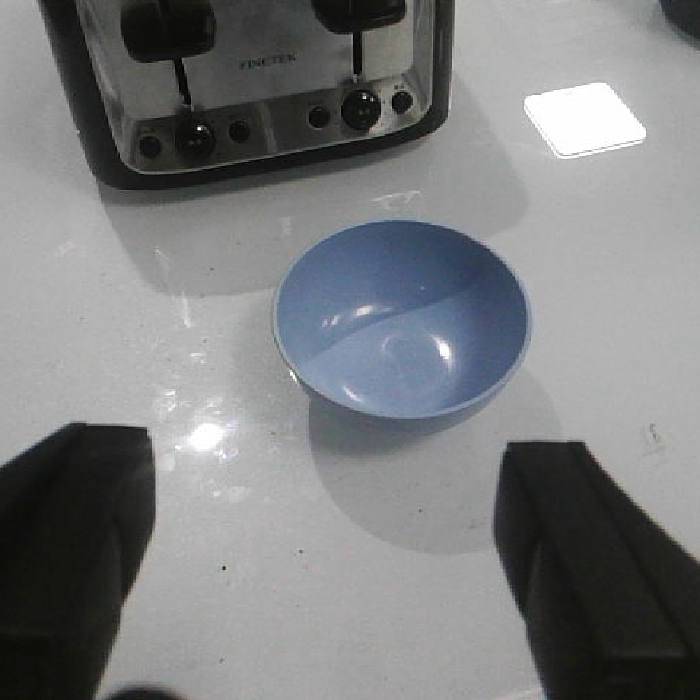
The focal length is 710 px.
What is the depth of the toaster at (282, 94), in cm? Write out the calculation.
Actual span ≈ 25.5 cm
Edge pixels: (66, 94), (448, 94)
Apparent span = 448 - 66 = 382 px
Depth = focal length × actual span / apparent span = 710 × 25.5 / 382 = 47.4 cm
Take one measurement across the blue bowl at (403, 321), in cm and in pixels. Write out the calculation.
Actual span ≈ 13.3 cm
Edge pixels: (273, 320), (530, 320)
Apparent span = 530 - 273 = 257 px
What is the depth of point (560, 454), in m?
0.104
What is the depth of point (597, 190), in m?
0.505
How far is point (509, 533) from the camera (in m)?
0.103
